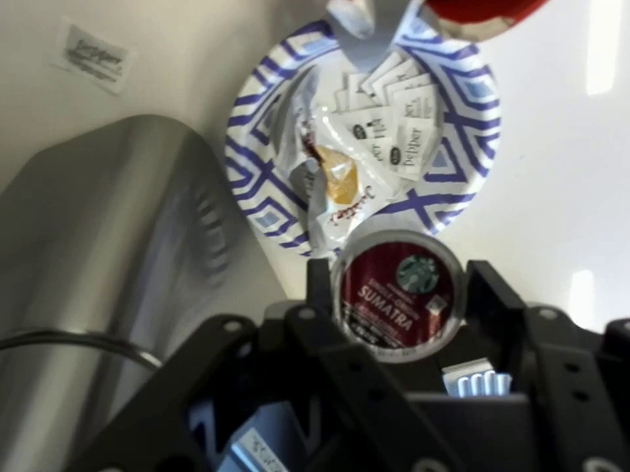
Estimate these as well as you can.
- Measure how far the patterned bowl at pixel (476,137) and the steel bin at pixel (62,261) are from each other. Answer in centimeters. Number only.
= 21.3
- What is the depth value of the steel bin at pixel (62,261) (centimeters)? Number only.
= 17.8
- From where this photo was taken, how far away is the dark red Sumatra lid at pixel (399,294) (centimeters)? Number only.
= 15.8
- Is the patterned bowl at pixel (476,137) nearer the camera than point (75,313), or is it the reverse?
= point (75,313)
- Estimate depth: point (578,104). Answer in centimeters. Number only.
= 29.6
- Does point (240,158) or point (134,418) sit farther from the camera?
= point (240,158)
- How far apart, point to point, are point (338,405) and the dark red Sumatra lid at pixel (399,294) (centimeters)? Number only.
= 7.5
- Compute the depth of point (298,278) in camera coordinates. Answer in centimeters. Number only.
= 35.6
